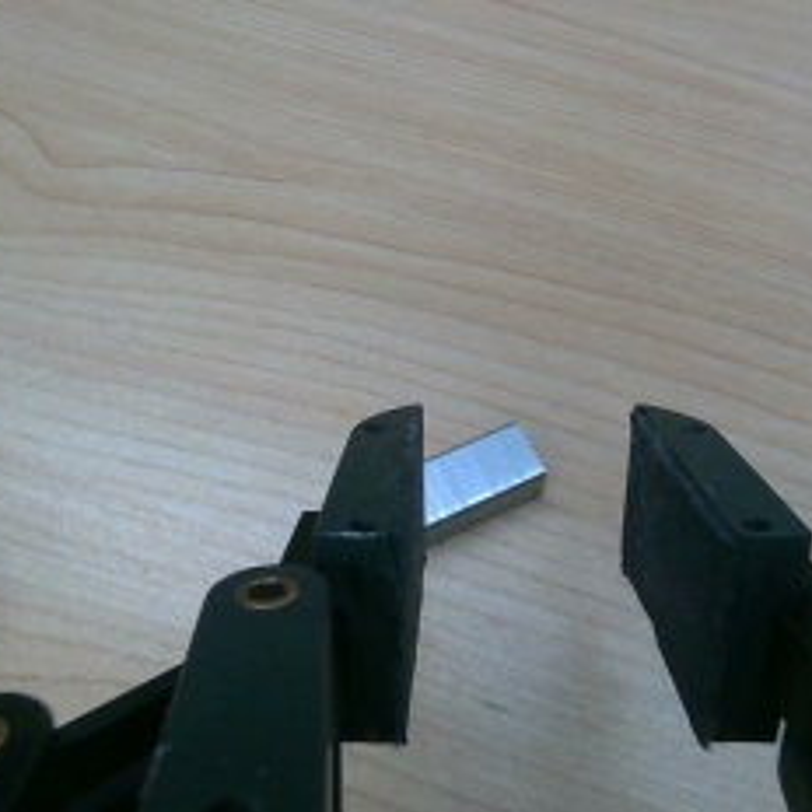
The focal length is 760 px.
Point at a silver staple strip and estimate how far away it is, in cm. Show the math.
Position in the image: (484, 477)
Endpoints: (458, 445), (491, 515)
Apparent size = √((491 − 458)² + (515 − 445)²) = 77 px
True size ≈ 1.4 cm
Depth = focal length × true size ÷ apparent size = 760 × 1.4 ÷ 77 = 13.8 cm
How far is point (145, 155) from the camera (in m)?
0.195
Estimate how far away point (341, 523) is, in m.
0.074
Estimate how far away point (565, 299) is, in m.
0.173
